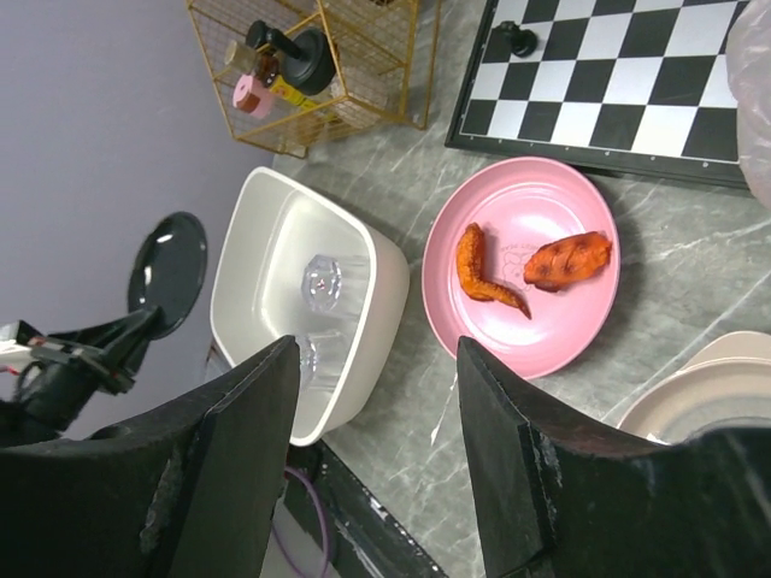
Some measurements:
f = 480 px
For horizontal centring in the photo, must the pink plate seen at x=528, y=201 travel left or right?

left

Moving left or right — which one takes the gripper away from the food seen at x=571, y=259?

left

